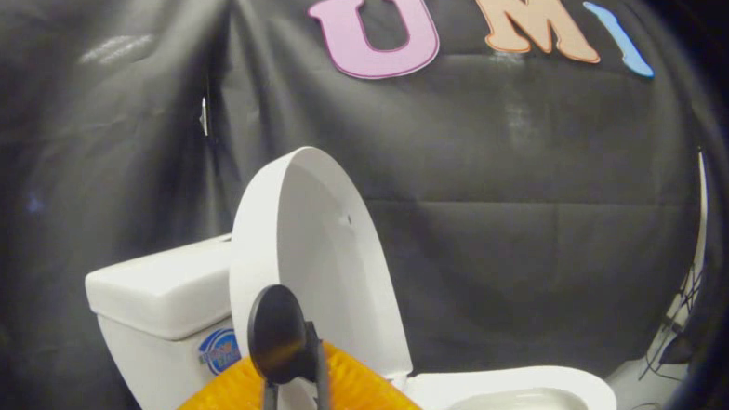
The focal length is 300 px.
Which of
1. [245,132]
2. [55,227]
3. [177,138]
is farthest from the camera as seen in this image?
[245,132]

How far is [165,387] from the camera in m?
0.139

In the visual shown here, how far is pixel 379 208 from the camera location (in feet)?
1.948

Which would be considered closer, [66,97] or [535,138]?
[66,97]

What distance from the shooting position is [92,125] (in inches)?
13.15

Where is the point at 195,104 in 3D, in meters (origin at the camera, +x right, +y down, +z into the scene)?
(-0.326, -0.245, 0.520)

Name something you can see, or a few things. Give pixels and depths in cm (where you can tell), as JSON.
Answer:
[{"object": "white glazed toilet bowl", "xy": [564, 397]}, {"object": "black cloth wall", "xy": [47, 118]}, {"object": "white oval plastic toilet lid", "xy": [315, 257]}, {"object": "white ceramic cistern", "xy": [158, 295], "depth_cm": 12.5}]

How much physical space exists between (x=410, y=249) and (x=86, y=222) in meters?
0.572

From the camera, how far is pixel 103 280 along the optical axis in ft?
0.458

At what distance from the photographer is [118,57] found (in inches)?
14.62

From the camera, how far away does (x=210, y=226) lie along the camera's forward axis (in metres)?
0.497

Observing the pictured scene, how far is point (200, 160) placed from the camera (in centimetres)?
51.9

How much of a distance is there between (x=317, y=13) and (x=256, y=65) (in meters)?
0.221

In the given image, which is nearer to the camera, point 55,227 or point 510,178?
point 55,227

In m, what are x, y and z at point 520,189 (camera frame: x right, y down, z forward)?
(0.298, -0.040, 0.529)

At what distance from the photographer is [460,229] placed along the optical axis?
559mm

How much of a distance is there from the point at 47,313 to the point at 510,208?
0.815 metres

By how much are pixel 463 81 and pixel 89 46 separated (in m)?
0.729
